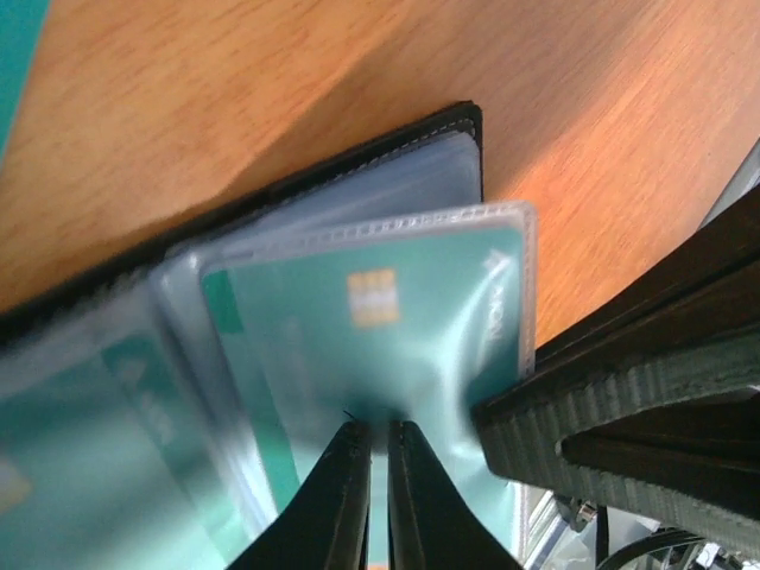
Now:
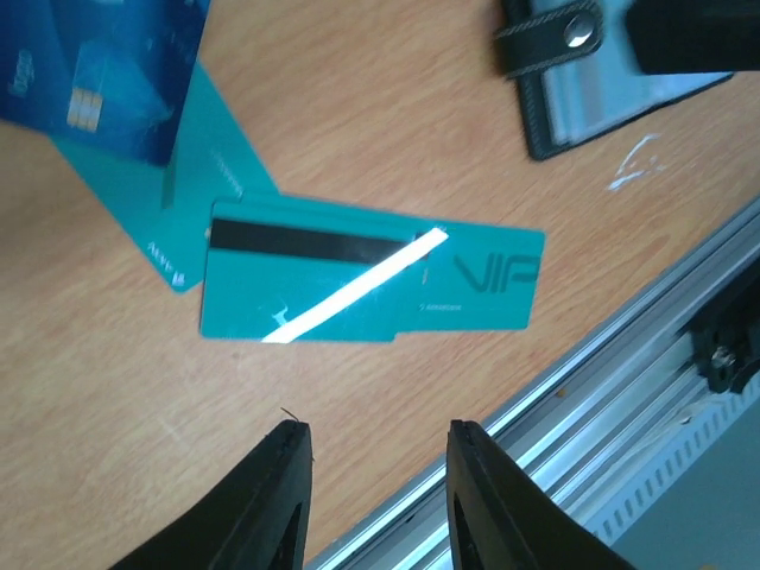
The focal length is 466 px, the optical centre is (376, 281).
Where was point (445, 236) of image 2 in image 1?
out of view
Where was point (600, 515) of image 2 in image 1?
out of view
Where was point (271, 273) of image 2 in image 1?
out of view
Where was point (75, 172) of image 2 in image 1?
out of view
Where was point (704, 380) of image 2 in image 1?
[567, 521]
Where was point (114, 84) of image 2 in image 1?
out of view
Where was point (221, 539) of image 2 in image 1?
on the gripper
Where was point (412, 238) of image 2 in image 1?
out of view
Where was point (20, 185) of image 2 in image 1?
out of view
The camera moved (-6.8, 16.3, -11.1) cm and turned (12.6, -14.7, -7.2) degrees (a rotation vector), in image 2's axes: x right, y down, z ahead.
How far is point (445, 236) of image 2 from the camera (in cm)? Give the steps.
Match in image 1: out of view, so can't triangulate
Depth ≈ 21.6 cm
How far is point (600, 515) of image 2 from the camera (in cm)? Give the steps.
Match in image 1: out of view, so can't triangulate
Depth ≈ 31.3 cm
